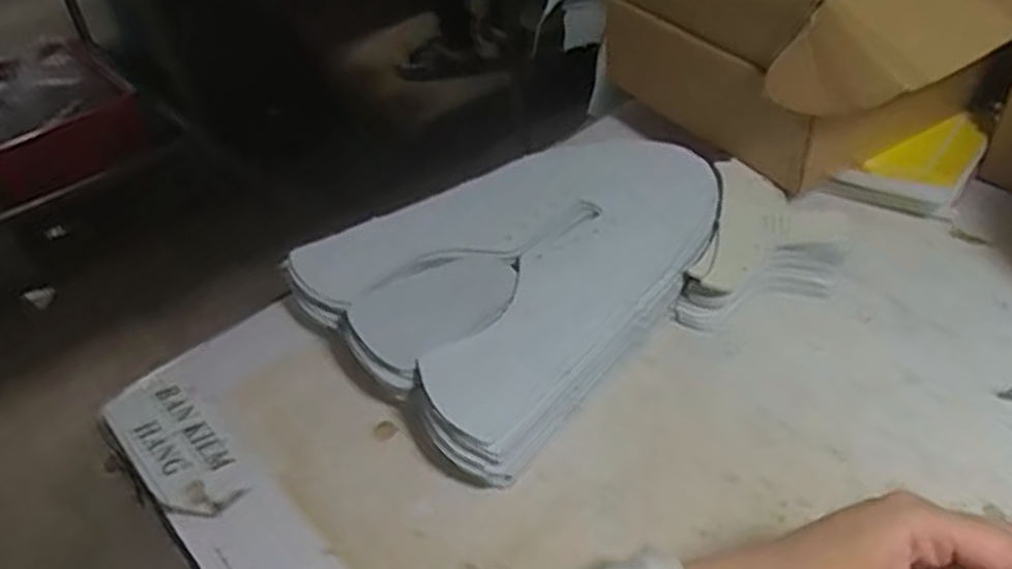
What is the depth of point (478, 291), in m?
0.514
